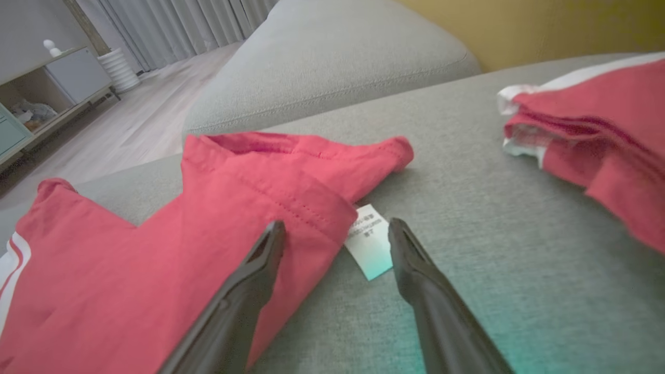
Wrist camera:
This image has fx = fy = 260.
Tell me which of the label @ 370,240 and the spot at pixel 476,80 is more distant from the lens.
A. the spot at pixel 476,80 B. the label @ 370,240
A.
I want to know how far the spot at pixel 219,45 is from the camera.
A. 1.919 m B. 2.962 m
B.
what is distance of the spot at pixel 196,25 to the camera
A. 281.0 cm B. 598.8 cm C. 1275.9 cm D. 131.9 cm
A.
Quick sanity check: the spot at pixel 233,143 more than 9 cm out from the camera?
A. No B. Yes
B.
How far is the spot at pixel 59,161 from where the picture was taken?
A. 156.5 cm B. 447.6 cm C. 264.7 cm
A.
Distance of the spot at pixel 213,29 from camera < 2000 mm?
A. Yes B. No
B.
